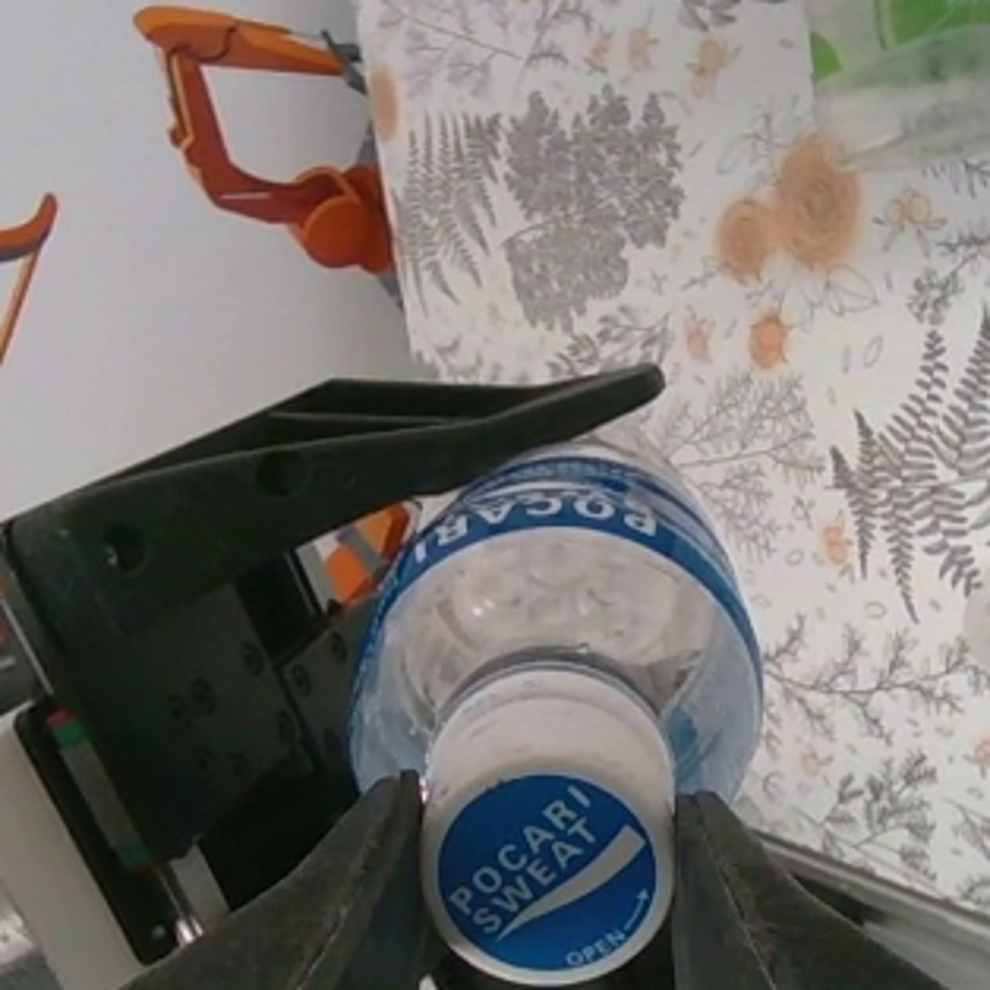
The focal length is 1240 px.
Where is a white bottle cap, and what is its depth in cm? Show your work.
Location: (550, 764)
Edge pixels: (548, 666), (548, 985)
Apparent span = 985 - 666 = 319 px
Physical span: about 3.7 cm
Distance from the camera = focal length * physical span / apparent span = 1240 * 3.7 / 319 = 14.4 cm
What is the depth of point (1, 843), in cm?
19.0
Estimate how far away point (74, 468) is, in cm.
72.1
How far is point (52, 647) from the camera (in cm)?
19.3
